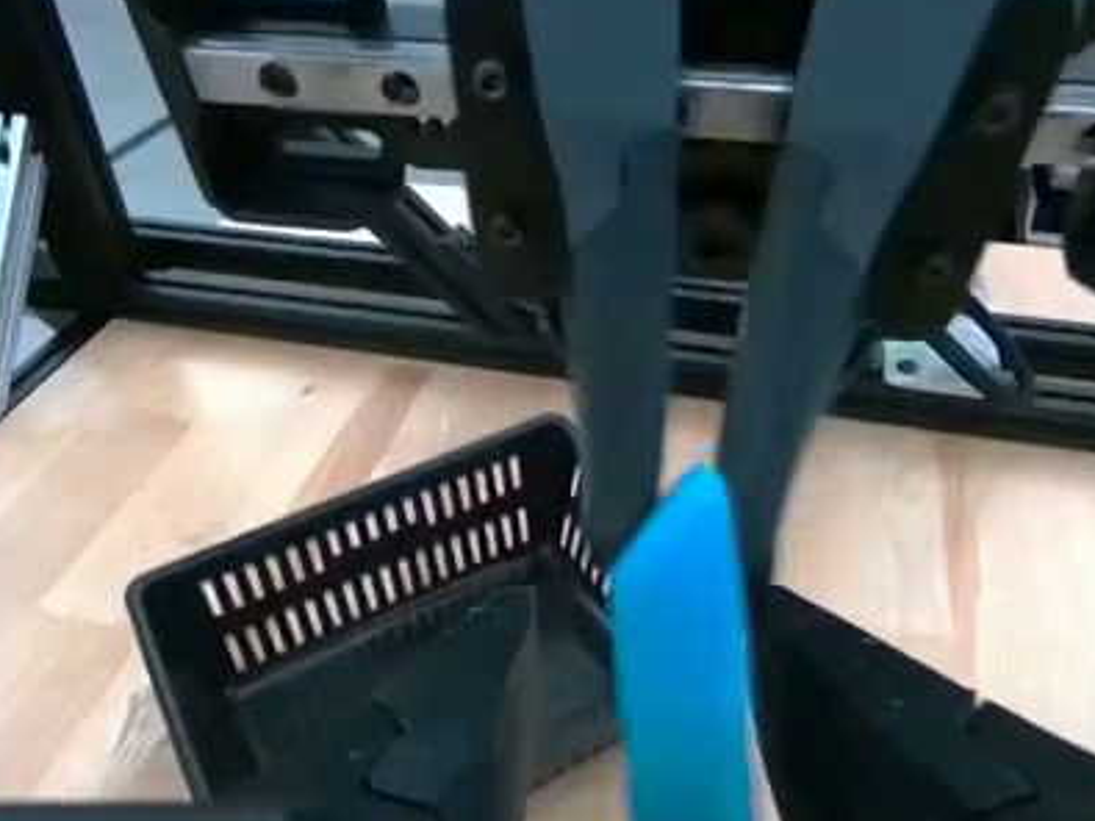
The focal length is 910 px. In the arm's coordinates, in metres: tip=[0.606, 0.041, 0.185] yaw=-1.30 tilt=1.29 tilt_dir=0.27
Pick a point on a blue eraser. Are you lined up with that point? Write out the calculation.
Blue eraser: at (675, 575)
Where the gripper would land if lowered vertically: (642, 622)
Error right in the image ≈ 0.001 m
Error up in the image ≈ -0.015 m (measured parallel to the ground, though from here the point appears above the landing spot)
Image right, in the arm's axes = (cos(yaw), sin(yaw)) = (cos(-1.30), sin(-1.30)) = (0.267, -0.964)
Image up, in the arm's axes = (-sin(yaw), cos(yaw)) = (0.964, 0.267)
Move = error right × image right + error up × image up = 0.001 × (0.267, -0.964) + (-0.015) × (0.964, 0.267) = (-0.014, -0.005) m
Target = tip + move = (0.606, 0.041) + (-0.014, -0.005) = (0.592, 0.036) m
Distance to move = √((-0.014)² + (-0.005)²) = 0.015 m
Lined up (within 0.02 m)? 0.015 < 0.02, so yes
